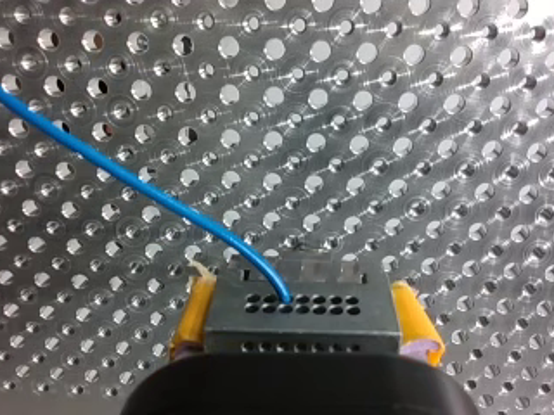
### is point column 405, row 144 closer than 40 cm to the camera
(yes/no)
yes

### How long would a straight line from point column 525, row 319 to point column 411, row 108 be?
about 12.6 cm

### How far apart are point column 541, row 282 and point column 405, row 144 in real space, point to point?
about 10.0 cm

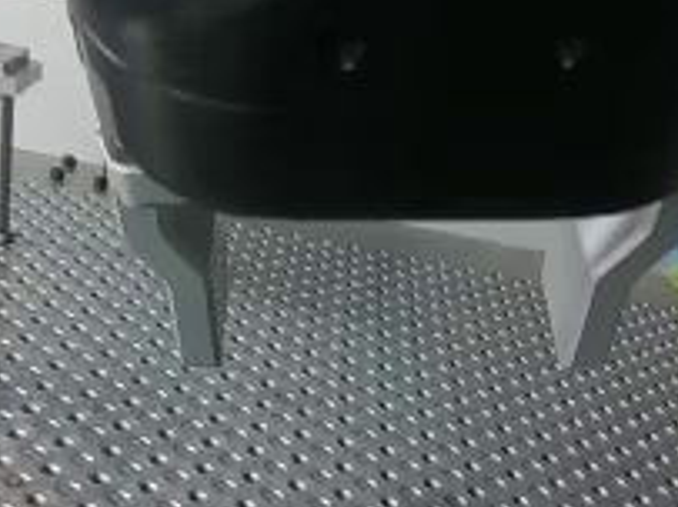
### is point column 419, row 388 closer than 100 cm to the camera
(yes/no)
yes

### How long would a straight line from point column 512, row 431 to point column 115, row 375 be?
about 19.7 cm

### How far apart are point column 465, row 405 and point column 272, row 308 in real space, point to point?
about 12.7 cm

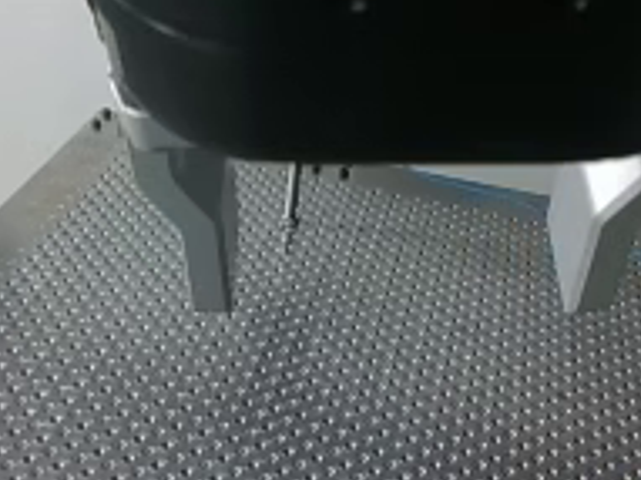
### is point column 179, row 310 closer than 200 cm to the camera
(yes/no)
yes

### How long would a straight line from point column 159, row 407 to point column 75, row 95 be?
about 103.4 cm

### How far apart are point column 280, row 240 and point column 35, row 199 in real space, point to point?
about 22.9 cm

